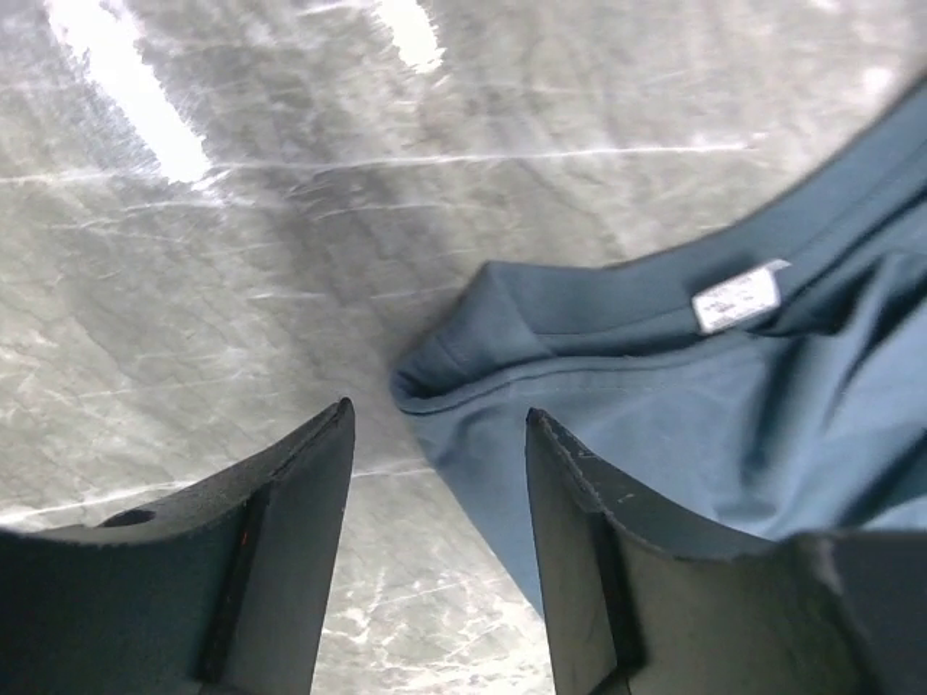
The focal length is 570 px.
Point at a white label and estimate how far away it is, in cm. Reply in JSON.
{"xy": [748, 296], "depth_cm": 18.6}
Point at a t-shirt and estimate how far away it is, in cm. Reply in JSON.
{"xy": [764, 401], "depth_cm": 21.0}
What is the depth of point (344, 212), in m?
0.151
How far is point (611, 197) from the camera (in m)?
0.166
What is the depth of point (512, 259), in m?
0.168
